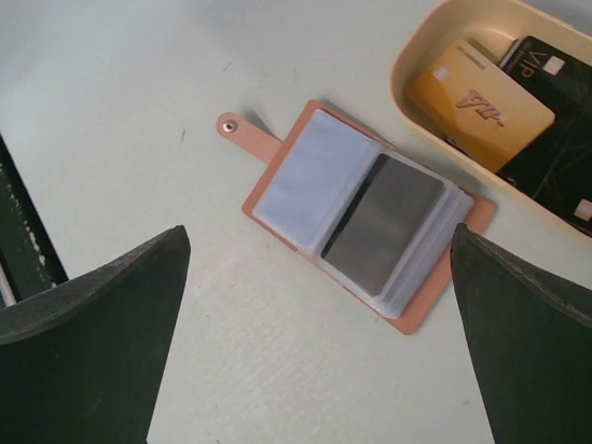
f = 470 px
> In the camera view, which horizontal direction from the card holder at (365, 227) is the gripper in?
left
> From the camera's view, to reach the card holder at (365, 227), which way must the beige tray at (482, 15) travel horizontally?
left
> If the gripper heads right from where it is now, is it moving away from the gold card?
no
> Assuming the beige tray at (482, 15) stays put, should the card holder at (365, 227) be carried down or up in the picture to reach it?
up
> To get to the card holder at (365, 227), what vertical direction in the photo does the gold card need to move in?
down
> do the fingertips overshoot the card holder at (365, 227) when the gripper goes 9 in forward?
yes
